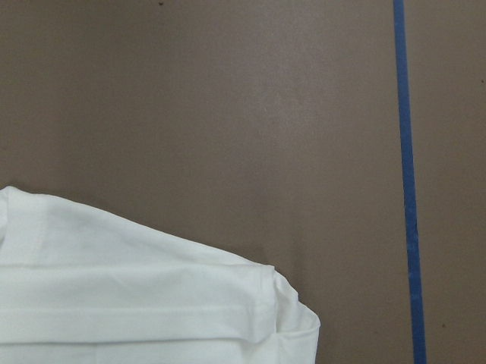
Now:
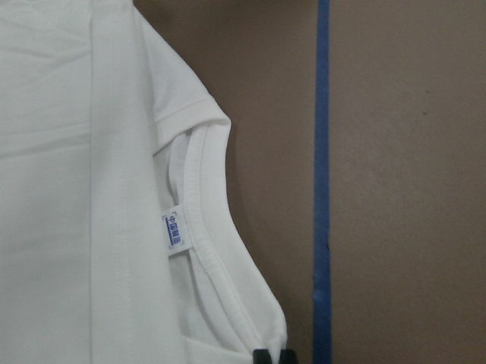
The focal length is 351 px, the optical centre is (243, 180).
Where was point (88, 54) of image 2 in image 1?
out of view
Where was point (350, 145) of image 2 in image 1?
out of view
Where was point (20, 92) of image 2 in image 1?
out of view
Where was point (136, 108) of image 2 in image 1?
out of view
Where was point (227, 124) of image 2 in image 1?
out of view
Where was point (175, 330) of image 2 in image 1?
out of view
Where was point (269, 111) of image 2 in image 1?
out of view
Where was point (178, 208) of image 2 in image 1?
out of view
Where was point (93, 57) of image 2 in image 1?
out of view
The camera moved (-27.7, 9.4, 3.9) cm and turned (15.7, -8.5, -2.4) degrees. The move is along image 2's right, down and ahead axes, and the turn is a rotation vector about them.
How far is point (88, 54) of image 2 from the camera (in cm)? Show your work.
In image 1: out of view, so can't triangulate
Estimated depth ≈ 30.0 cm
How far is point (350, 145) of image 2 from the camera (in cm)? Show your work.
In image 1: out of view, so can't triangulate
Estimated depth ≈ 24.5 cm
